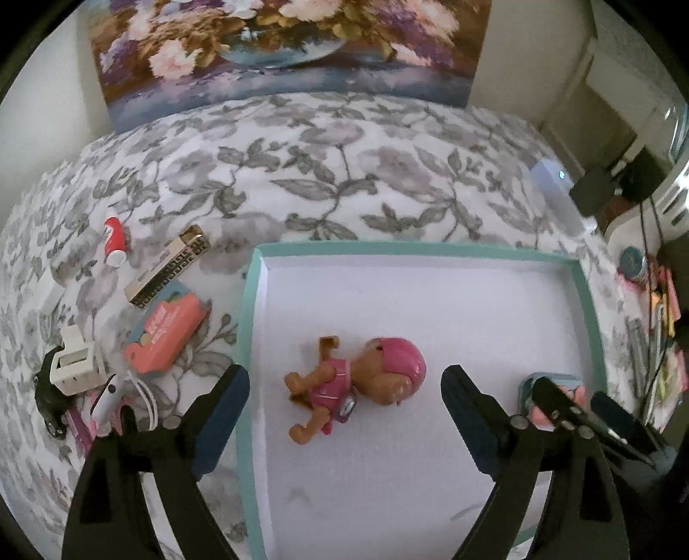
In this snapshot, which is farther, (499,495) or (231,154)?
(231,154)

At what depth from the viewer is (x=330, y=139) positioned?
249mm

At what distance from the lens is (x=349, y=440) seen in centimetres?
14.9

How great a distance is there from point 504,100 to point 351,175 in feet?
1.389

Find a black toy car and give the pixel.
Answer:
[49, 400]

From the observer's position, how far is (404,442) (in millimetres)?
150

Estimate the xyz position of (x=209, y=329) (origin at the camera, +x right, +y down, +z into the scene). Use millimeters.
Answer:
(-95, 24, 171)

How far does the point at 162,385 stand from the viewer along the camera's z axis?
153 millimetres

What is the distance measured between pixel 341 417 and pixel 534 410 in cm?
13.9

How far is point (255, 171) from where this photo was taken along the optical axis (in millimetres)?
225

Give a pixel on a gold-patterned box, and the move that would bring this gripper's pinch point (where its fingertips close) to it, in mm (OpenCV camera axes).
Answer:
(168, 267), offset (-134, -57, 39)

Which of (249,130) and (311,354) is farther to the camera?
(249,130)

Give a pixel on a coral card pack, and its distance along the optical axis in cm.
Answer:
(166, 336), 14.7 cm

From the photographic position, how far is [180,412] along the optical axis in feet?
0.484

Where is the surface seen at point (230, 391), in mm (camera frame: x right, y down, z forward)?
(-42, 36, 88)

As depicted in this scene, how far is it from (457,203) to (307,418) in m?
0.226

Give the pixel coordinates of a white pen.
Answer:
(107, 396)

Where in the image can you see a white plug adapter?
[75, 362]

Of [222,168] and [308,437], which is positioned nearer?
[308,437]

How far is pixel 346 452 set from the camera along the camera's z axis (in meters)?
0.146

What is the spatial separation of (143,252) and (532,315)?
0.353 m

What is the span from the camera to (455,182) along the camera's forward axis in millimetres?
239
